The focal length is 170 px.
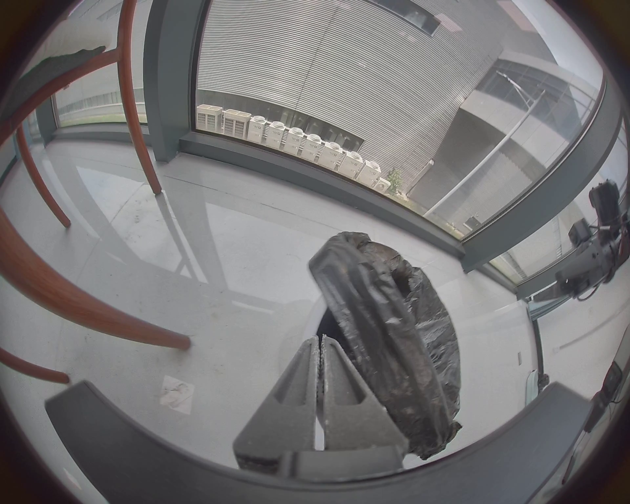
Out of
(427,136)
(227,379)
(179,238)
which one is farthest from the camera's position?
(427,136)

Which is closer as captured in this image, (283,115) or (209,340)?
(209,340)

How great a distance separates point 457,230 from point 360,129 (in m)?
0.733

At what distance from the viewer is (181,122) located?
39.8 cm

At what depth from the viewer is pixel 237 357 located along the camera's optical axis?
27.9 cm

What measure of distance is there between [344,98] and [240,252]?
52.8 centimetres

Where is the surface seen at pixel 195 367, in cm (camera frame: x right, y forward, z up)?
(-22.1, 24.0, -21.5)

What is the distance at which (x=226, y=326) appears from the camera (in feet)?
0.987

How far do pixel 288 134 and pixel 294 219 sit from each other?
299 millimetres

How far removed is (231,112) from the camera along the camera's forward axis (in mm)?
438

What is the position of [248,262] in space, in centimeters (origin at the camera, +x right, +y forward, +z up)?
(-15.4, 38.7, -2.4)

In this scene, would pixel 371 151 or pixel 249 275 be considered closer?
pixel 249 275

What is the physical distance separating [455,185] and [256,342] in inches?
34.05

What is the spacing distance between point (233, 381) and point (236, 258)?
0.863 ft

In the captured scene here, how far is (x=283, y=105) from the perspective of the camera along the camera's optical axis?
42.2 centimetres

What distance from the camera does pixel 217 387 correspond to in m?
0.237

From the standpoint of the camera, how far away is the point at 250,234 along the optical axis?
42.5 cm

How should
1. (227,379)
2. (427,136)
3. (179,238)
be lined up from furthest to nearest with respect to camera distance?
(427,136) → (179,238) → (227,379)

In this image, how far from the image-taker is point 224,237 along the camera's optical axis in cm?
39.4

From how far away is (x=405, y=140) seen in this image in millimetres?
463

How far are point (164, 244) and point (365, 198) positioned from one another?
64.3 cm

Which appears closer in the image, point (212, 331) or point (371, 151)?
point (212, 331)

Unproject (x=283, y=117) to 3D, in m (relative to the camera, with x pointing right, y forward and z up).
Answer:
(-0.098, 0.454, 0.429)
